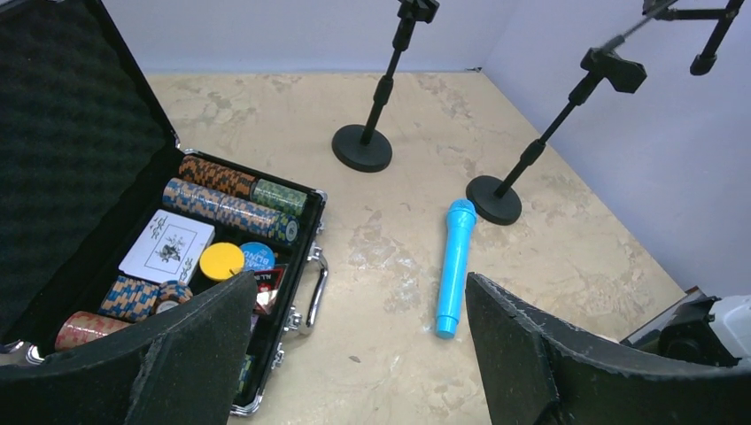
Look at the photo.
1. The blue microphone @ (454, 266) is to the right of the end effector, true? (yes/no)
Yes
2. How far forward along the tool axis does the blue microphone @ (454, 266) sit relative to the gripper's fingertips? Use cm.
23.0 centimeters
